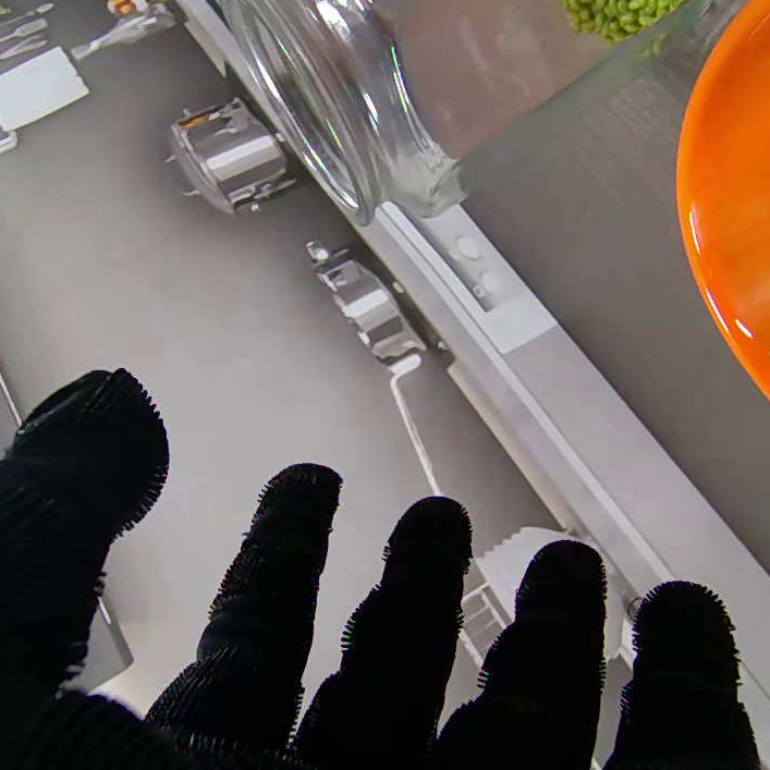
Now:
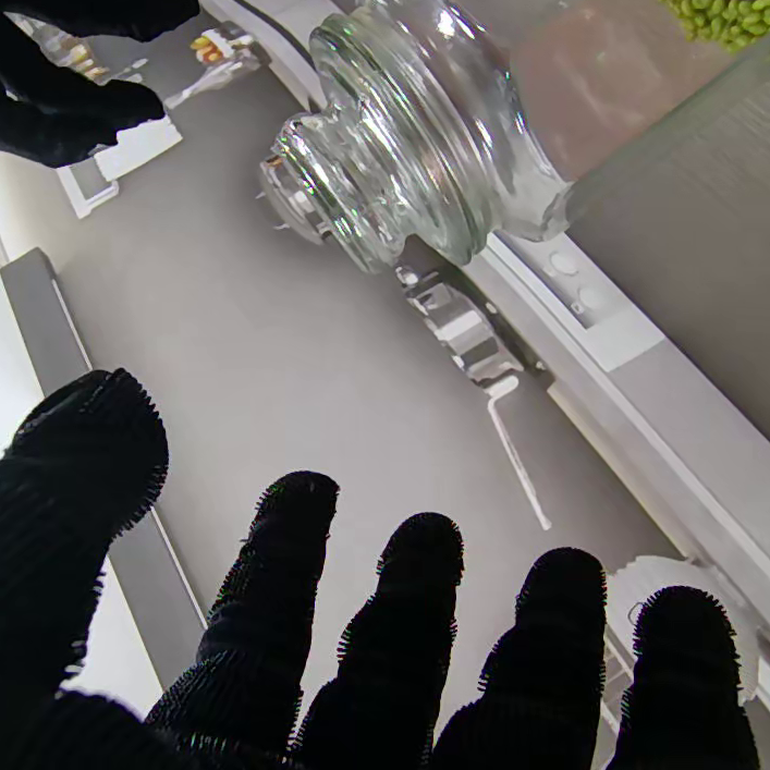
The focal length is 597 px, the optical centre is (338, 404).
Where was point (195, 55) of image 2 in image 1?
[106, 5]
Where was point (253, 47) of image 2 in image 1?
[168, 3]
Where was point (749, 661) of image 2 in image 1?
[615, 622]
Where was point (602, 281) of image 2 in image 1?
[503, 267]
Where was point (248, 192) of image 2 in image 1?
[157, 155]
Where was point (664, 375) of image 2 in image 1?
[555, 360]
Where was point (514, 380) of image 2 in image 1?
[417, 359]
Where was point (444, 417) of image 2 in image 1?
[349, 393]
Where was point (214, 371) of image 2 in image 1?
[115, 339]
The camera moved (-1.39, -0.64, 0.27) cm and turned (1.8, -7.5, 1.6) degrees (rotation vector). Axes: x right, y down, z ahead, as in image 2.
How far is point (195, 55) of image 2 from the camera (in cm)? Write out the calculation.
In image 1: (106, 5)
Lens distortion: small
With the camera's turn undone = (106, 5) rotated by (-1.8, 7.5, -1.6) degrees = (186, 52)
Parallax in x = 186 - 195 = -9 px, too small to triangulate
Depth by eye: about 74.6 cm
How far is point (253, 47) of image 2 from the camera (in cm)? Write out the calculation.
In image 1: (168, 3)
Lens distortion: small
With the camera's turn undone = (168, 3) rotated by (-1.8, 7.5, -1.6) degrees = (242, 44)
Parallax in x = 242 - 253 = -11 px
Pixels from centre = 242 - 338 = -96 px
Depth = (focal length * move right - pixels from centre * move ahead) / parallax = (597 * (-1.39) - (-96) * 0.27) / (-11) = (-829.83 - (-25.92)) / (-11) = -803.91 / (-11) = 73.1 cm
